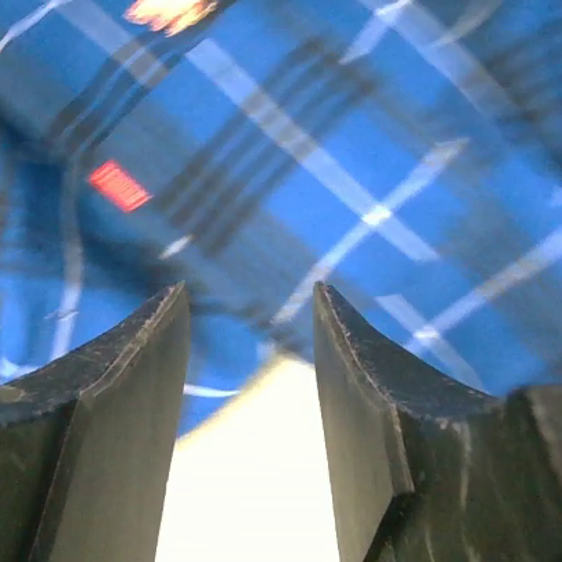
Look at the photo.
Query: so is the garment @ 431,115 left of the tool tip or what
Result: No
Query: How much more forward travel do the fingers need to be level with the garment @ 431,115?
Result: About 11.6 centimetres along the axis.
